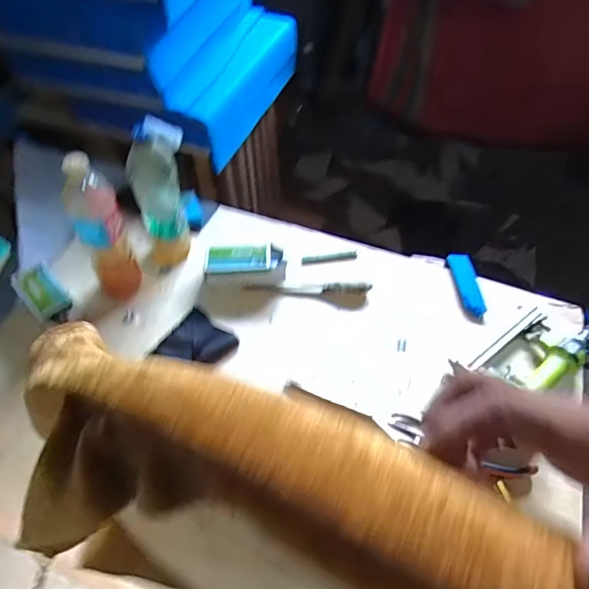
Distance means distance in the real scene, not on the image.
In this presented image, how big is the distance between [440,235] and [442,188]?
0.174m

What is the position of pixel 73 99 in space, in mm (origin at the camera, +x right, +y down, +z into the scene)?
(-465, -410, 1043)

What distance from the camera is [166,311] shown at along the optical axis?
34.47 inches

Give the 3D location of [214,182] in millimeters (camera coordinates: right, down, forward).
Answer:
(-203, -284, 1255)

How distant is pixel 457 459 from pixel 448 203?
153.7 cm

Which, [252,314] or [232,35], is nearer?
[252,314]

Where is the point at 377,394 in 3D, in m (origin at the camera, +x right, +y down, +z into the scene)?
(0.131, 0.158, 0.780)

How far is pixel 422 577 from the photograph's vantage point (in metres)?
0.197

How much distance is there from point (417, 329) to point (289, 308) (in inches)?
8.93

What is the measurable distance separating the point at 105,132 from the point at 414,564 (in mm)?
1116

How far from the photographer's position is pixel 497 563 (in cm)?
19.9

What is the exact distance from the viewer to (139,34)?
0.970 metres

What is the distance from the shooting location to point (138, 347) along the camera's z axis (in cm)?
82.4

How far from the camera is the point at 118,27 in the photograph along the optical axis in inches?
38.03

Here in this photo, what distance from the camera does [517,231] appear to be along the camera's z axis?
1.639 m

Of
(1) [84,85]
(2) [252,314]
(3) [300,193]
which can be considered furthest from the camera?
(3) [300,193]

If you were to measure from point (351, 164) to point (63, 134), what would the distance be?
0.920 m

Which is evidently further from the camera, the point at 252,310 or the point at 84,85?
the point at 84,85

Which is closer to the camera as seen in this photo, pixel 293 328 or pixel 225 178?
pixel 293 328

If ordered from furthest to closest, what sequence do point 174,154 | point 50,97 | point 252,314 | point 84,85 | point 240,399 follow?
point 50,97, point 84,85, point 252,314, point 174,154, point 240,399

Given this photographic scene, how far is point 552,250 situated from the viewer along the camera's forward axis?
5.419ft

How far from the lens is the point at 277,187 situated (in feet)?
5.238

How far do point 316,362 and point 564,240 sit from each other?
126.7 cm
